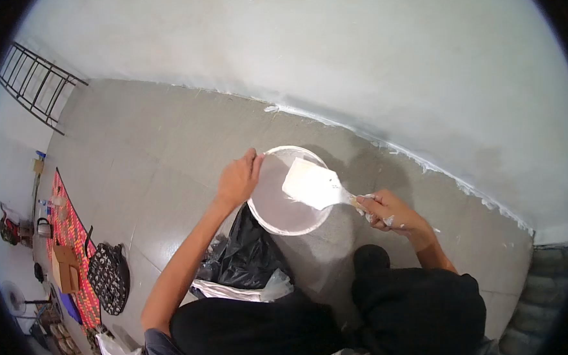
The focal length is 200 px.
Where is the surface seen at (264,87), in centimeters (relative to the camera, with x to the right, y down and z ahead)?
(-6.9, -30.7, 63.1)

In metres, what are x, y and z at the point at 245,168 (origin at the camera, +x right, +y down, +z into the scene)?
(-0.070, -0.017, 0.359)

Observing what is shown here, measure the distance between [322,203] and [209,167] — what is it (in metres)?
0.472

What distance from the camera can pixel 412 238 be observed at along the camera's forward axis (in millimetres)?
289

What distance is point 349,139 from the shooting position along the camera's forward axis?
62.6 cm

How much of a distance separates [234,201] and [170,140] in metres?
0.610

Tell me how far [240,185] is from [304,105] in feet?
1.331

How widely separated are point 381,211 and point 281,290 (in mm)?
338

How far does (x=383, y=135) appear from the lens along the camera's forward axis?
580 millimetres

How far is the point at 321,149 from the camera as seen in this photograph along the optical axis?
0.628 metres

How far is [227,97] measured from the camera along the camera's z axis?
741 millimetres

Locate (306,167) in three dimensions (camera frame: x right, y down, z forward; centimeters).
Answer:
(4.3, -1.9, 37.5)

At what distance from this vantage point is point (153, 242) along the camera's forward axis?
639mm

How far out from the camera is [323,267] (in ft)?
1.777

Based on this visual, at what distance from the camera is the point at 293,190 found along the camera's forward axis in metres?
0.379

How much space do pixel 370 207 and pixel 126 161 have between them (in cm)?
105.0

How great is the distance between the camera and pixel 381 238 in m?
0.528
